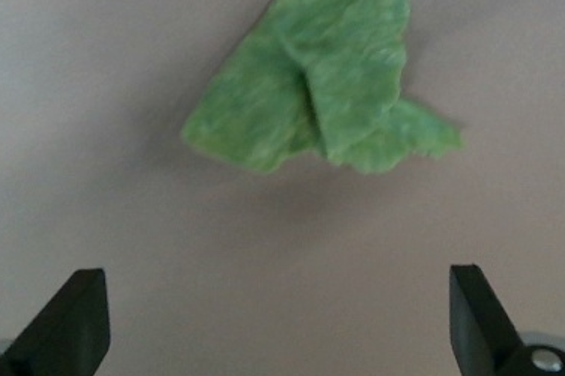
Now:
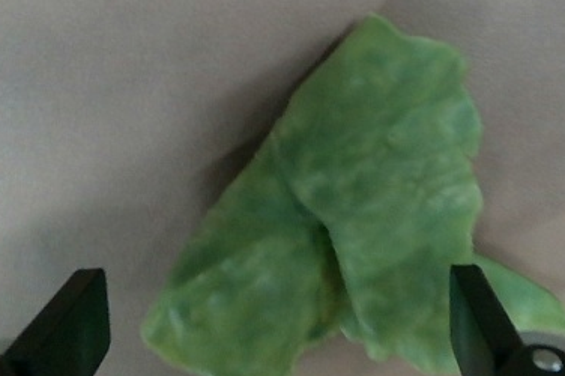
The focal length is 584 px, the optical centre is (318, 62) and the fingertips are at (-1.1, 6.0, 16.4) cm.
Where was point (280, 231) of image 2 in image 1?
[273, 72]
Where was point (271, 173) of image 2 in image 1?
[268, 33]
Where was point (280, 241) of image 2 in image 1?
[273, 79]
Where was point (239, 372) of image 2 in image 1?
[244, 157]
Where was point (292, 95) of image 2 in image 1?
out of view
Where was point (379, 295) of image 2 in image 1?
[336, 117]
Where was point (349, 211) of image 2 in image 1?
[318, 59]
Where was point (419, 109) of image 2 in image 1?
out of view
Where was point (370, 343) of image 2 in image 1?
[330, 149]
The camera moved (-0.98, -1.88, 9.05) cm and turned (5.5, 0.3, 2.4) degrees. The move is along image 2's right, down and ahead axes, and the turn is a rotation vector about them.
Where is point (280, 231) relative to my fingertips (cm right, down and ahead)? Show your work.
Same point in image 1: (273, 72)
Lens distortion: small
Without the rotation = (273, 72) rotated by (-5.5, -0.3, -2.4) degrees = (271, 130)
Parallax in y = 130 - 231 = -101 px
Pixels from centre = 130 - 62 = 68 px
Depth = (focal length * move down - pixels from centre * move ahead) / parallax = (584 * (-1.88) - 68 * 9.05) / (-101) = (-1097.92 - 615.4) / (-101) = -1713.32 / (-101) = 17.0 cm
Right of the camera = (x - centre x) * depth / focal length = (280 - 318) * 17.0 / 584 = -1.1 cm
Down from the camera = (y - centre y) * depth / focal length = (231 - 62) * 17.0 / 584 = 4.9 cm
Offset = (right, down, depth) - fingertips = (-1.1, 4.9, 17.0) - (-1.1, 6.0, 16.4) = (0.0, -1.1, 0.6) cm
Between the fingers? maybe
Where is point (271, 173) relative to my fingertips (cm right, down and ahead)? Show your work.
Same point in image 1: (268, 33)
Lens distortion: small
Without the rotation = (268, 33) rotated by (-5.5, -0.3, -2.4) degrees = (265, 91)
Parallax in y = 91 - 173 = -82 px
Pixels from centre = 91 - 62 = 29 px
Depth = (focal length * move down - pixels from centre * move ahead) / parallax = (584 * (-1.88) - 29 * 9.05) / (-82) = (-1097.92 - 262.45) / (-82) = -1360.37 / (-82) = 16.6 cm
Right of the camera = (x - centre x) * depth / focal length = (271 - 318) * 16.6 / 584 = -1.3 cm
Down from the camera = (y - centre y) * depth / focal length = (173 - 62) * 16.6 / 584 = 3.2 cm
Offset = (right, down, depth) - fingertips = (-1.3, 3.2, 16.6) - (-1.1, 6.0, 16.4) = (-0.2, -2.8, 0.2) cm
Between the fingers? no
